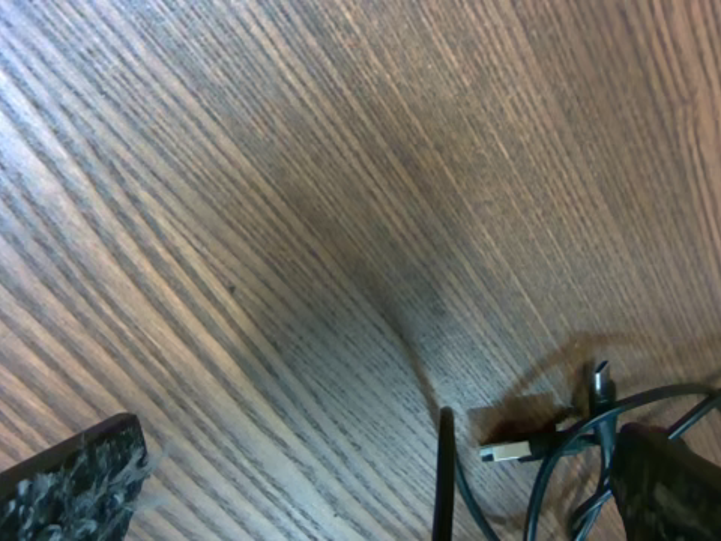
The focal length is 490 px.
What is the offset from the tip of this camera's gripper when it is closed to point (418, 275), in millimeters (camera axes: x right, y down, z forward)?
(11, -33, 34)

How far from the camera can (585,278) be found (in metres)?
0.14

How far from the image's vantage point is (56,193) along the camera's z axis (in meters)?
0.11

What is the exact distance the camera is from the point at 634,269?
0.460ft

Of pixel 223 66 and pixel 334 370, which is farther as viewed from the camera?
pixel 334 370

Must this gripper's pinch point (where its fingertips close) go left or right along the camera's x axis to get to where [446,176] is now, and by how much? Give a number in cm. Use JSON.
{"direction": "right", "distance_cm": 1.7}

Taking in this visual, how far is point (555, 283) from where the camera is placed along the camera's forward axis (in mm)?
137

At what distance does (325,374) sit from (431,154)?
0.07 meters

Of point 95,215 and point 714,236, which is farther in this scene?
point 714,236

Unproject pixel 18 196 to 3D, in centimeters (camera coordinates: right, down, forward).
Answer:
(-7.2, -1.6, 10.6)

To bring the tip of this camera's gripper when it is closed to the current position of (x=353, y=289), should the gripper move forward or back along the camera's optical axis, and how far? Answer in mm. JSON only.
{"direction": "forward", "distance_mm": 32}

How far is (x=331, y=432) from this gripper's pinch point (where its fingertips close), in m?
0.05

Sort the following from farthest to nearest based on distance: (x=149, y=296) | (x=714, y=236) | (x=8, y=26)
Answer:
(x=714, y=236) > (x=149, y=296) > (x=8, y=26)

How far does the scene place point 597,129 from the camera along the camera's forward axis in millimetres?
122

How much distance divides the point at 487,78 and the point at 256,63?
5.3 cm

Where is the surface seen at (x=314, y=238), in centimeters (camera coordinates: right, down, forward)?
(-1.1, -0.8, 12.1)

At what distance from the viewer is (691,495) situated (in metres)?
0.07

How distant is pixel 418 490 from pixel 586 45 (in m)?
0.14

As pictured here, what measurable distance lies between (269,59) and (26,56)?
0.05m

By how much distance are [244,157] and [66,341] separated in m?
0.06

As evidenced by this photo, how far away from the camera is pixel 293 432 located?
0.464 ft

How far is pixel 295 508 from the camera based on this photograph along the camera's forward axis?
5.99 inches

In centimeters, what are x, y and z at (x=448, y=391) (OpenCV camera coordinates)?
(2.6, 3.6, 14.5)

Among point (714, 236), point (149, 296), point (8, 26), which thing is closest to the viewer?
point (8, 26)

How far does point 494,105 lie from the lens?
0.12 meters

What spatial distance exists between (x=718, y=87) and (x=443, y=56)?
7.7cm
